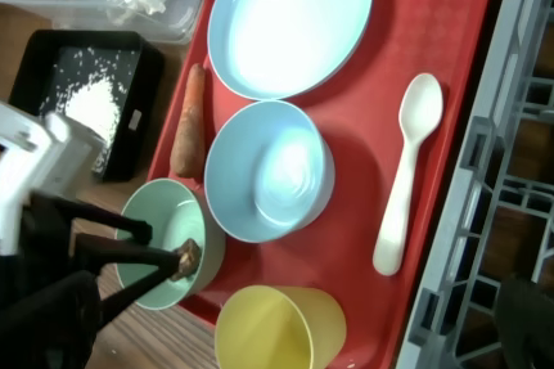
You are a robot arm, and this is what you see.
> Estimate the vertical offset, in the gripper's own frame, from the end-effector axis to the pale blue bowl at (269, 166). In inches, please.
4.5 inches down.
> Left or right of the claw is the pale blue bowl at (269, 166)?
Left.
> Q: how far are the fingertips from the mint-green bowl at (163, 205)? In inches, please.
Around 13.8 inches.
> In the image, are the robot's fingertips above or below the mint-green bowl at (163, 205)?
Below.
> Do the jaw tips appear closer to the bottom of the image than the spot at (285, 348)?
No.
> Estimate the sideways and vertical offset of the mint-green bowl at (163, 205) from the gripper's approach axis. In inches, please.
5.4 inches to the left and 6.4 inches down.
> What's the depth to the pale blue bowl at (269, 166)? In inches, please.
Around 15.5 inches.
